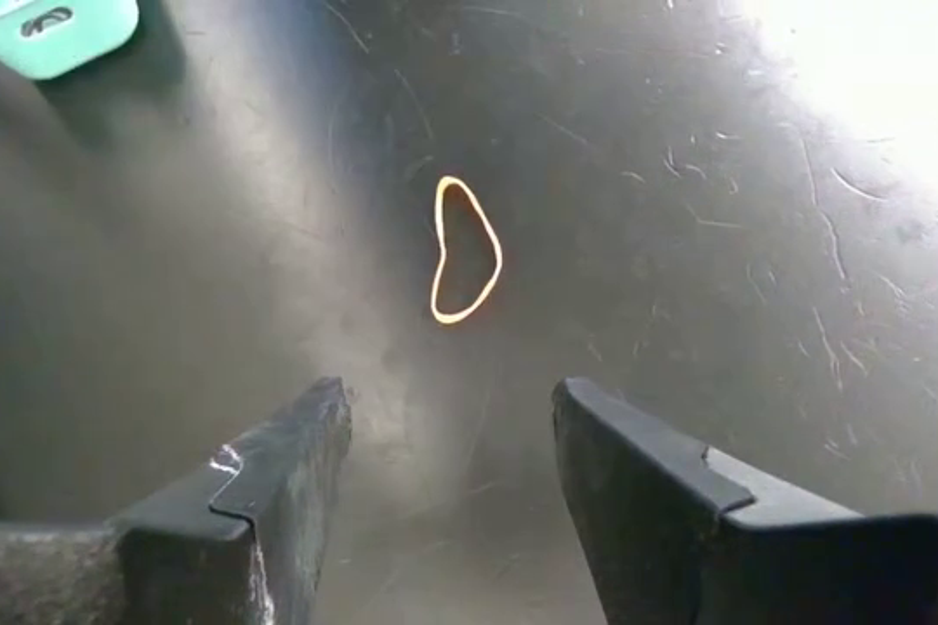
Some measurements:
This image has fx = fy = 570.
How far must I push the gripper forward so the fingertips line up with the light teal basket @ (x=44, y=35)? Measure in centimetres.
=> 26.8 centimetres
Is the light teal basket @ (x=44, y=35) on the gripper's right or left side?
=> Left
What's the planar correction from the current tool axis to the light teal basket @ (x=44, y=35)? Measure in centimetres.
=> 22.4 centimetres to the left, 9.1 centimetres up
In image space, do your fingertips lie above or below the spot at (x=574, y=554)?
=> Above
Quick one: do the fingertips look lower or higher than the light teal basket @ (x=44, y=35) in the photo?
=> Lower
